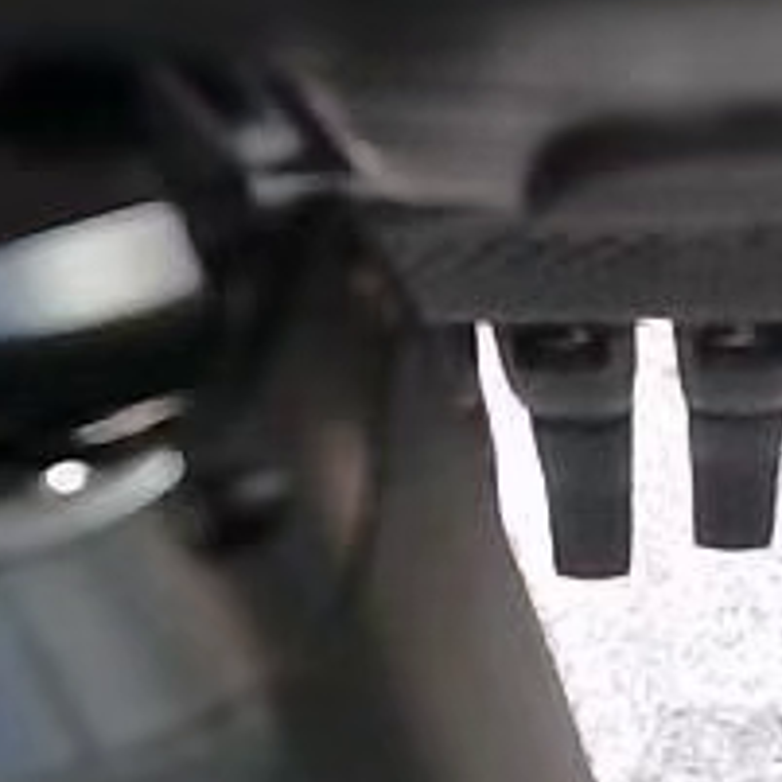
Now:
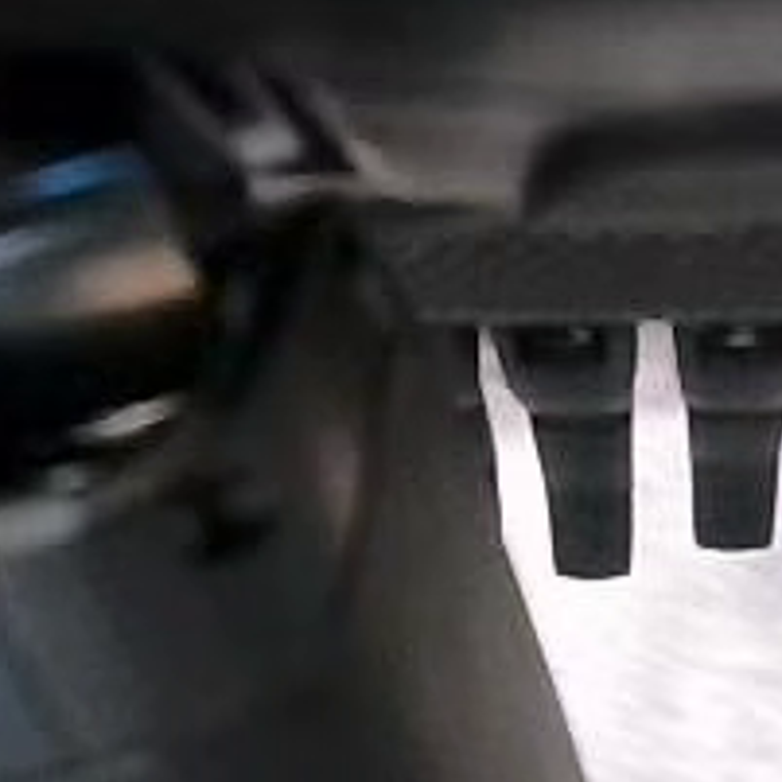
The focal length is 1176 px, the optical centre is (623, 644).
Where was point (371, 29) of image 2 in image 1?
on the gripper
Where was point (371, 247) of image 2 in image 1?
on the gripper
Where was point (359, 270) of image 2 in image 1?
on the gripper
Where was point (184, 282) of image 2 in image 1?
on the gripper
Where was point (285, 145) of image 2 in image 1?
on the gripper
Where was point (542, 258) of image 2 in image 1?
on the gripper
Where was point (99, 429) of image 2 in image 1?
on the gripper
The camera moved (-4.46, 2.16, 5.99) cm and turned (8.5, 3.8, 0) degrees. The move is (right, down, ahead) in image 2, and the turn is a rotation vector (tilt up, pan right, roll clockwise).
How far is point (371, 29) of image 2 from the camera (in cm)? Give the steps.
In image 1: it moves with the camera, so can't triangulate
Depth by eye ≈ 4.9 cm
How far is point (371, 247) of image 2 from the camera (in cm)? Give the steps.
In image 1: it moves with the camera, so can't triangulate
Depth by eye ≈ 6.4 cm
